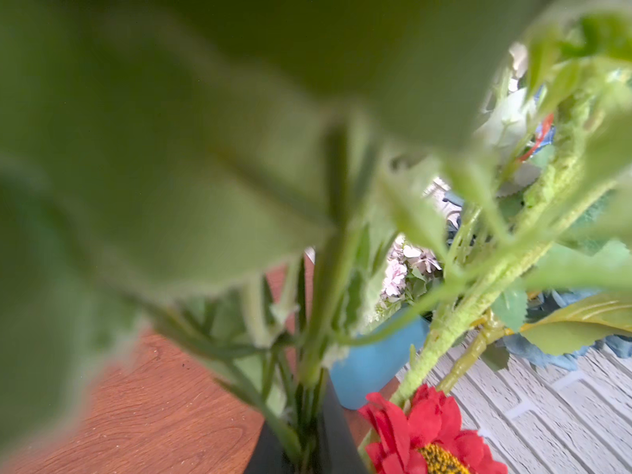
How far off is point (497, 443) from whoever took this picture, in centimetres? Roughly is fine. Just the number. 51
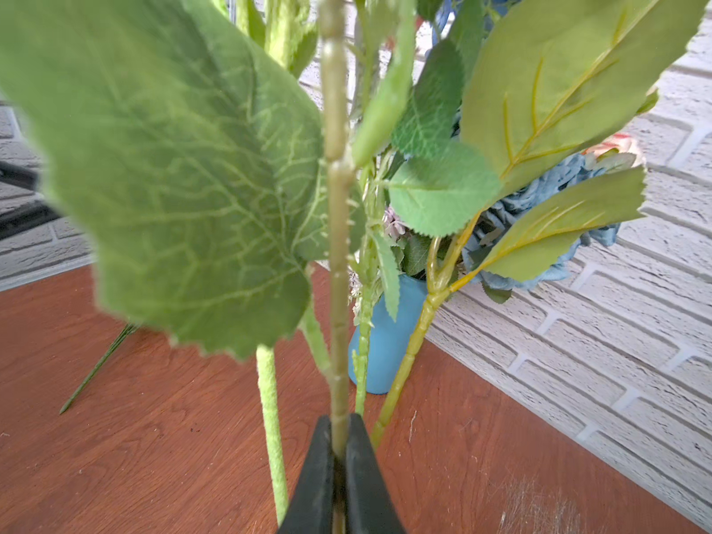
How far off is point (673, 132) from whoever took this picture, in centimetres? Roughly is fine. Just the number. 38
